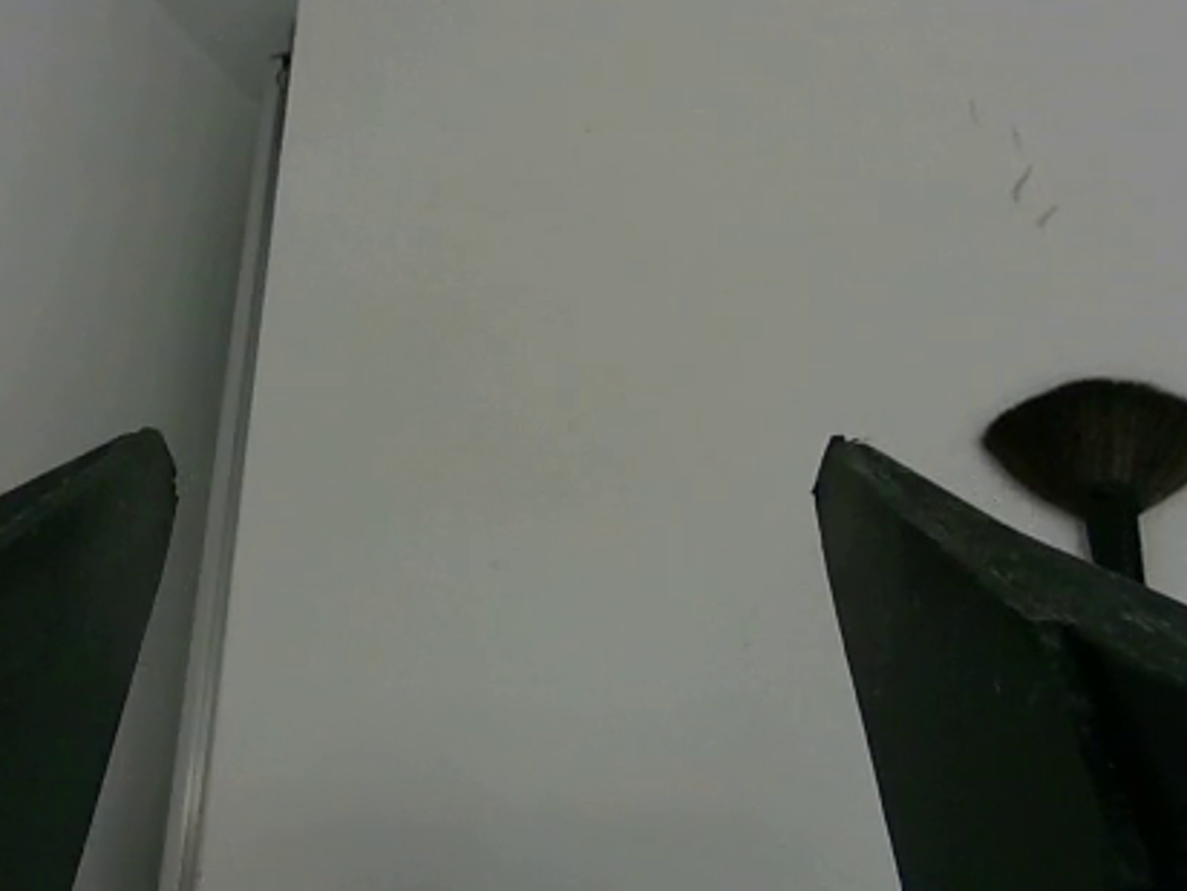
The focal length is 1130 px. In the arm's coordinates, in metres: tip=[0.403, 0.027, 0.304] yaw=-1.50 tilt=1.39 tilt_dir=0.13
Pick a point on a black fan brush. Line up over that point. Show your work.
Black fan brush: pixel (1099, 448)
Going straight down, the gripper lands at: (815, 759)
Offset right in the picture ≈ 0.112 m
Offset up in the picture ≈ 0.093 m
Picture right, in the arm's axes = (cos(yaw), sin(yaw)) = (cos(-1.50), sin(-1.50)) = (0.071, -0.997)
Picture up, in the arm's axes = (-sin(yaw), cos(yaw)) = (0.997, 0.071)
Move = offset right × picture right + offset up × picture up = 0.112 × (0.071, -0.997) + 0.093 × (0.997, 0.071) = (0.101, -0.105) m
Target = tip + move = (0.403, 0.027) + (0.101, -0.105) = (0.504, -0.078) m
Distance to move = √(0.101² + (-0.105)²) = 0.146 m
Lined up already (within 0.02 m)? 0.146 ≥ 0.02, so no
